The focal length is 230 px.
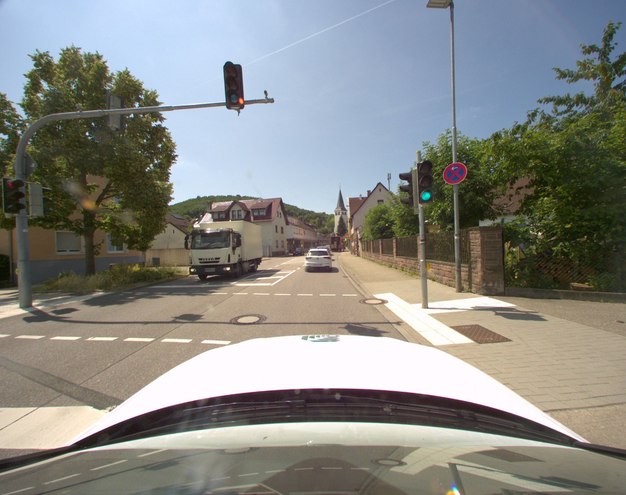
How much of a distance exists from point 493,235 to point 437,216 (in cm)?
336

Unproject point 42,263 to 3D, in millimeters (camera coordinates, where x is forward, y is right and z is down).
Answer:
(13639, -16018, 977)

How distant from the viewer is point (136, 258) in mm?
18903

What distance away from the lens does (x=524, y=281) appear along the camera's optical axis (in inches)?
258

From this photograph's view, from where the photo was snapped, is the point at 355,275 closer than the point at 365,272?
Yes

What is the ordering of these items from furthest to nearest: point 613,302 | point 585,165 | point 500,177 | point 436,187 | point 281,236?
point 281,236, point 436,187, point 500,177, point 585,165, point 613,302

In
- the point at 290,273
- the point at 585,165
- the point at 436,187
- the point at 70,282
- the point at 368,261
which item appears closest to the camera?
the point at 585,165

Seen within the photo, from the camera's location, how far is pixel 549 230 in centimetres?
615

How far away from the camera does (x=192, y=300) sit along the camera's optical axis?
6905 mm

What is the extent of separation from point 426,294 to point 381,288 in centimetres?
162

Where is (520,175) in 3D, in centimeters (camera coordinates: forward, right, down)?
(637, 552, -190)

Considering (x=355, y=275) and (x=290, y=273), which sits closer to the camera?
(x=355, y=275)

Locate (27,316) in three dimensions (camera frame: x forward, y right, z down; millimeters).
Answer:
(5467, -6759, 1632)

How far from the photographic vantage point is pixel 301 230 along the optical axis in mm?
65480

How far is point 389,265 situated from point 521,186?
23.9 feet

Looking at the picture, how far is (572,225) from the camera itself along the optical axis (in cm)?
567

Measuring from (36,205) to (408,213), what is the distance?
14234 millimetres

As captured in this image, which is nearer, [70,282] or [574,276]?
[574,276]

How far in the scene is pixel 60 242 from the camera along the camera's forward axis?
1462 centimetres

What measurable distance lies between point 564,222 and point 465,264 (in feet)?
7.97

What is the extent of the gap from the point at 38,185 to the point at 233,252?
6915mm

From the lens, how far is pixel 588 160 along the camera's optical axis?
217 inches

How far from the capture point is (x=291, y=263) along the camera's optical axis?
931 inches
